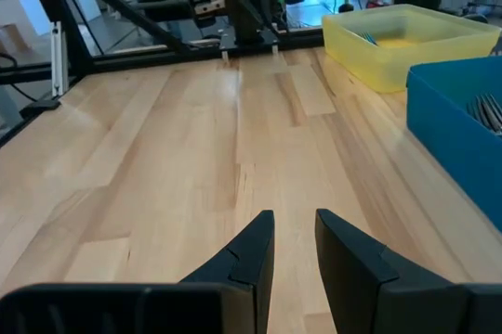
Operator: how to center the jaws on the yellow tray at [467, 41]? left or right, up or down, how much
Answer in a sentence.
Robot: The end effector points straight at the yellow tray after shifting 26.1 centimeters right and 7.6 centimeters up.
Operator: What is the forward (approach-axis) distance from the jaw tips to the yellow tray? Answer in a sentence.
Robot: Along the gripper's pointing direction, the yellow tray lies ahead of the fingertips by 35.2 centimeters.
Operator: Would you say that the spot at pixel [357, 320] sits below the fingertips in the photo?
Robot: Yes.
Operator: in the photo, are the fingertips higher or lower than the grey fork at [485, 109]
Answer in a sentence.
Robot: The fingertips are lower in the photo.
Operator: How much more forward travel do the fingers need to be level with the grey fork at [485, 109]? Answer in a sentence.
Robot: Counting only the direction the gripper points, the grey fork at [485, 109] is ahead of the jaw tips by 25.3 centimeters.
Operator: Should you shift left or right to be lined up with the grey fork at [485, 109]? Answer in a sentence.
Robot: Aligning the TCP with the grey fork at [485, 109] requires a shift to the right.
